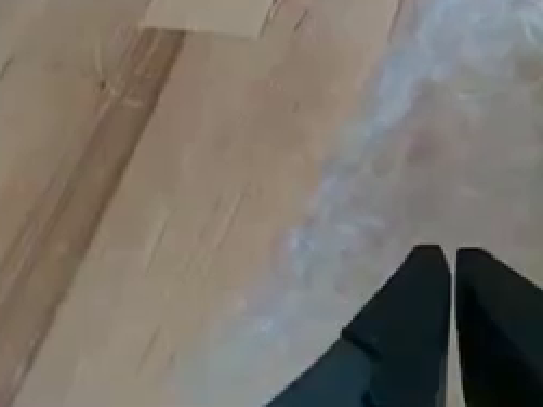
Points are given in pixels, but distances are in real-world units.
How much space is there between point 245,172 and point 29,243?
0.205 ft

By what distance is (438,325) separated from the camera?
76 mm

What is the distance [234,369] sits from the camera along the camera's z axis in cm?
17.9

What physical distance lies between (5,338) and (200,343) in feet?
0.167

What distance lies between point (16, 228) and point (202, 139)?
0.188 feet

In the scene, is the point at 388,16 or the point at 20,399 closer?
the point at 20,399

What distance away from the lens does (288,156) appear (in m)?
0.211

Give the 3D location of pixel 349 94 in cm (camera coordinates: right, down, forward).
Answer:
(2.5, -3.5, 22.0)

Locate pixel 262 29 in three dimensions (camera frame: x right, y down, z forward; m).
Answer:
(-0.002, -0.060, 0.242)

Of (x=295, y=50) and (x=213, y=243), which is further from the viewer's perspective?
(x=295, y=50)

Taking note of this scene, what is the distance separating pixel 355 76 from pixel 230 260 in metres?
0.073

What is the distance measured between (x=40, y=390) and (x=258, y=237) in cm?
6.5

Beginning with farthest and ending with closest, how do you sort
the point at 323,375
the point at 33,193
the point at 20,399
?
the point at 33,193, the point at 20,399, the point at 323,375

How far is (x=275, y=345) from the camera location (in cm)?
18.1

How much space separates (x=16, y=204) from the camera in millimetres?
218

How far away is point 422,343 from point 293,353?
0.359 ft

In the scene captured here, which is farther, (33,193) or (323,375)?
(33,193)

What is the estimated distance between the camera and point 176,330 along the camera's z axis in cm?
18.8

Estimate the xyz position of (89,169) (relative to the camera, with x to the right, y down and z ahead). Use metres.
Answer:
(-0.053, -0.010, 0.220)

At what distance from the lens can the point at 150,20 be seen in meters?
0.253

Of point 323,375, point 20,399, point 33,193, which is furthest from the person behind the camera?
point 33,193

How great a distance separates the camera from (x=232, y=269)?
0.638 ft

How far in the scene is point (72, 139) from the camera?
22.9cm
